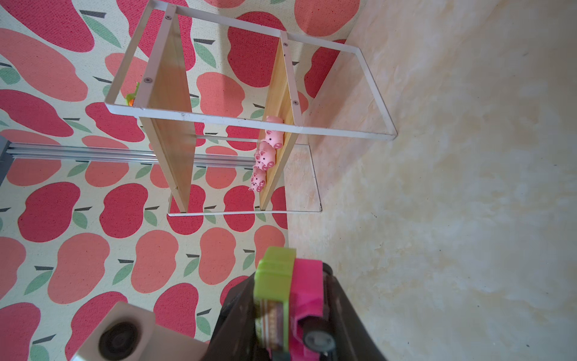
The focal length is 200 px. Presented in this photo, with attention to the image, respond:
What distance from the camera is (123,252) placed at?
2.225 feet

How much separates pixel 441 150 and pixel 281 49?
0.280 metres

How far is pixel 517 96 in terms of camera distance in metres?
0.177

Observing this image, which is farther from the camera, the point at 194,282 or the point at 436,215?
the point at 194,282

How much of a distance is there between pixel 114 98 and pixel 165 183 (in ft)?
2.237

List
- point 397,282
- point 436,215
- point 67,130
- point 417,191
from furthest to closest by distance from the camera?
1. point 67,130
2. point 397,282
3. point 417,191
4. point 436,215

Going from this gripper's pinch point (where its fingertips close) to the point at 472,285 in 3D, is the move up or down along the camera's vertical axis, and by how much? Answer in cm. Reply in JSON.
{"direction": "down", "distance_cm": 5.8}

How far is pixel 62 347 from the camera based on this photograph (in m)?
0.560

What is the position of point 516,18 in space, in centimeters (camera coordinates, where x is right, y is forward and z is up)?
(20.1, 18.0, 12.8)

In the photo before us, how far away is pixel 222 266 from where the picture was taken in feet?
2.468

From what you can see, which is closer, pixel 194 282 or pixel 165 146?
pixel 165 146

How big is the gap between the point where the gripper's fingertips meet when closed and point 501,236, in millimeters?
213

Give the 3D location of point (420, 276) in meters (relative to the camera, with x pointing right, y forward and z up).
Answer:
(0.166, 0.259, -0.127)

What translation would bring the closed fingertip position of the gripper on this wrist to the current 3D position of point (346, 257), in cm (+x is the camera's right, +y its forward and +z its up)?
(11.5, 32.5, -11.6)

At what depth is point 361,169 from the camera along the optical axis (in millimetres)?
382

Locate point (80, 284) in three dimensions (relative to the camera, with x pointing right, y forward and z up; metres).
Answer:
(-0.649, 0.618, -0.324)

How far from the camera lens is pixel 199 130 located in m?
0.731

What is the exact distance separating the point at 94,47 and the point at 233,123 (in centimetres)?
47.8

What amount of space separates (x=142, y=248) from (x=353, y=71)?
83.1cm

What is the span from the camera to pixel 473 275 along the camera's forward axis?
8.04 inches

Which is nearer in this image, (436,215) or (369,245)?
(436,215)

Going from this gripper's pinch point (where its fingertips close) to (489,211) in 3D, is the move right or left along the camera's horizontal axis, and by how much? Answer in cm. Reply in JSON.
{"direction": "right", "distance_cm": 19.2}

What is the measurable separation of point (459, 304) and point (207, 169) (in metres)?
0.871

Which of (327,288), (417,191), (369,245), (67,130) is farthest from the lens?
(67,130)

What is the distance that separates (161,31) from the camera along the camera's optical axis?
10.58 inches

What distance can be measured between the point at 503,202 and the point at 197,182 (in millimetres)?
884

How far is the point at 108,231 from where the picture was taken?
688 mm
